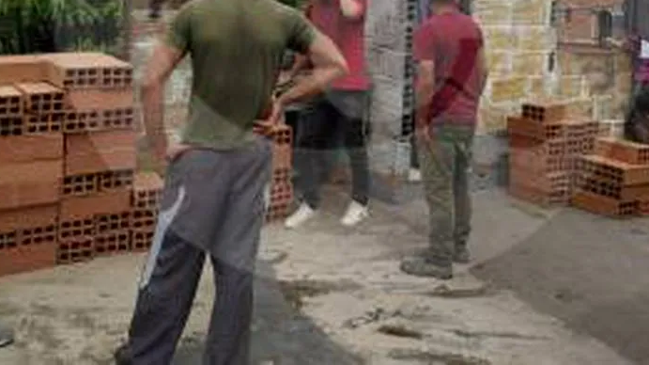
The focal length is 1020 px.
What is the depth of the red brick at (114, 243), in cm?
469.9
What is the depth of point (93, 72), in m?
4.49
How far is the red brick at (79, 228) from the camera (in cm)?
454.3
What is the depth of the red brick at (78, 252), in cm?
455.5
